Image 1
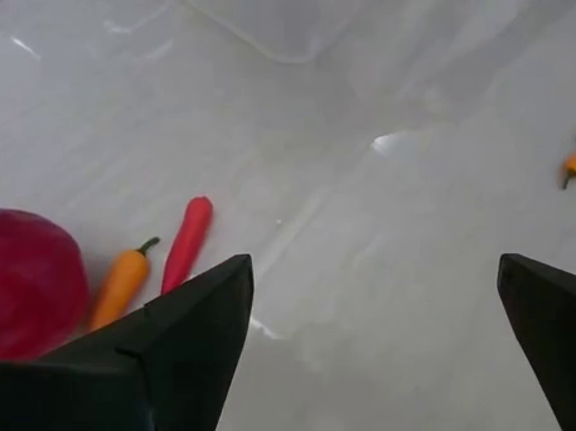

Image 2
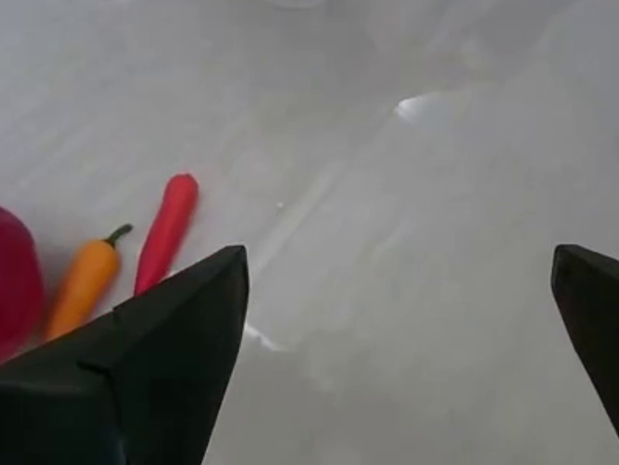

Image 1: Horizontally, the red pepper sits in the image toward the left.
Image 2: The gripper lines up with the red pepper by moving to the left.
